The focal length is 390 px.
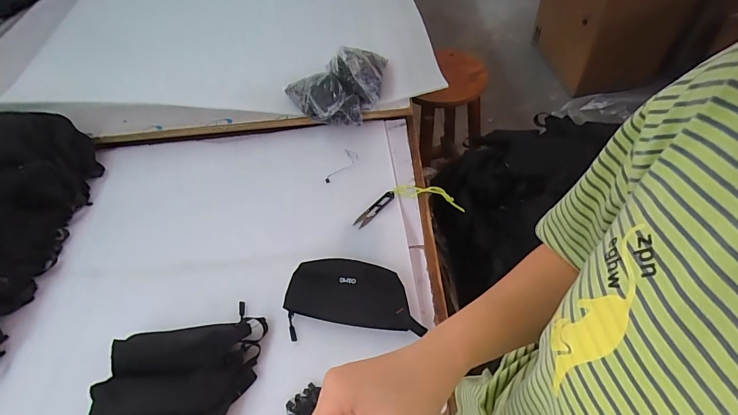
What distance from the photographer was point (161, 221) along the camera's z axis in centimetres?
75.0

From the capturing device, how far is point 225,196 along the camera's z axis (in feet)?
2.516

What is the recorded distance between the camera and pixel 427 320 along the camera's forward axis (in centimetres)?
59.8

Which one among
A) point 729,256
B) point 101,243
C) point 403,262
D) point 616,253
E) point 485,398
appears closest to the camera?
point 729,256

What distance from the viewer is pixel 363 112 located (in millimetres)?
833

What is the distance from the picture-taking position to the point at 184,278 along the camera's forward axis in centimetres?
68.4

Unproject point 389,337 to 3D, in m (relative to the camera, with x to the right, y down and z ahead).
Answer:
(0.030, 0.189, 0.568)

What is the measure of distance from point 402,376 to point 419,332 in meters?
0.304

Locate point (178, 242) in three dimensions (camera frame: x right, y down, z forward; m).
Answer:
(-0.358, 0.065, 0.734)

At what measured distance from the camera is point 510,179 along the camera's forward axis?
832 millimetres

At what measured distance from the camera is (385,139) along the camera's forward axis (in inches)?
33.07

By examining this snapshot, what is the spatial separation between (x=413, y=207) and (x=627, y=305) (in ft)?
1.777

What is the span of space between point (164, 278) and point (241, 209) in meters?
0.181

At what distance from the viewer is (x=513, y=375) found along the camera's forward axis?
37.1cm

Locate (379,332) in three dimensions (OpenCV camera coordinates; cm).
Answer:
(1.6, 18.3, 57.4)

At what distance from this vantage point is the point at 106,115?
853 mm

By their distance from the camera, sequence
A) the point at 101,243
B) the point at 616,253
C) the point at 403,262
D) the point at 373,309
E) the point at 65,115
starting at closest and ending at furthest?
the point at 616,253, the point at 373,309, the point at 403,262, the point at 101,243, the point at 65,115

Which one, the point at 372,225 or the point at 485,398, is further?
the point at 372,225

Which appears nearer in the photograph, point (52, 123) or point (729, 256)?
point (729, 256)

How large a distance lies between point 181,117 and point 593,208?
0.840 metres

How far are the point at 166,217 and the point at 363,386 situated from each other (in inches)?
25.21

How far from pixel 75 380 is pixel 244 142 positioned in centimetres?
50.3

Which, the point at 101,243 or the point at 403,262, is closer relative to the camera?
the point at 403,262
